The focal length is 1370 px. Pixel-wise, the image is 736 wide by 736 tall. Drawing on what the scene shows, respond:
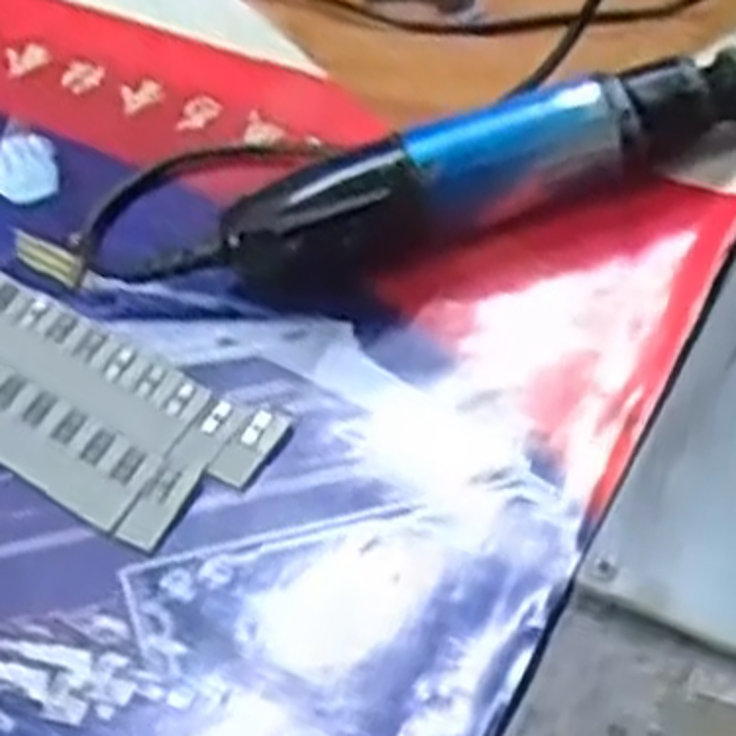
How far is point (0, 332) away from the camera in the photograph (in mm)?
473

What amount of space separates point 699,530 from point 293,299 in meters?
0.16

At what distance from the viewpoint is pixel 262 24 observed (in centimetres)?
57.0

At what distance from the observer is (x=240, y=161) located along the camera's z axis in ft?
1.69

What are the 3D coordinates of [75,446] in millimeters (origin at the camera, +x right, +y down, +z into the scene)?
(-92, 25, 441)

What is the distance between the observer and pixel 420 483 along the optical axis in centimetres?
42.0

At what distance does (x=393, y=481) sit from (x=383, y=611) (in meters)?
0.04

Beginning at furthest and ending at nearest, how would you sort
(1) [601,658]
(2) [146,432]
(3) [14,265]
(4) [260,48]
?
(4) [260,48]
(3) [14,265]
(2) [146,432]
(1) [601,658]

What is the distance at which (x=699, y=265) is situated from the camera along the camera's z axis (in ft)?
1.50

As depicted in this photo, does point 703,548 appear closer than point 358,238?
Yes

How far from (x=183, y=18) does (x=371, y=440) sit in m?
0.24

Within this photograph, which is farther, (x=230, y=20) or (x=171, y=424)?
(x=230, y=20)

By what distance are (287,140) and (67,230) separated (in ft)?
0.29

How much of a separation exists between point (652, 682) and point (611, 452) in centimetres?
7.4

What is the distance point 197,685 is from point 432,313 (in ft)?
0.49

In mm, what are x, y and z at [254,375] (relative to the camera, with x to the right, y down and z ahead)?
(-37, 3, 453)

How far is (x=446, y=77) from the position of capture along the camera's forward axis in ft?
1.78

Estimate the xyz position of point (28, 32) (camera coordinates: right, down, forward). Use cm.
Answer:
(-14.1, -14.0, 58.2)

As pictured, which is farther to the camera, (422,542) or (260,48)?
(260,48)

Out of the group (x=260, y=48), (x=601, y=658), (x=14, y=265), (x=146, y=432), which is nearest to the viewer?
(x=601, y=658)

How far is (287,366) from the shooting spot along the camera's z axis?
1.492ft

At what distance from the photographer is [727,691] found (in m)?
0.37

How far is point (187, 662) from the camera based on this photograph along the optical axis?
0.39 metres
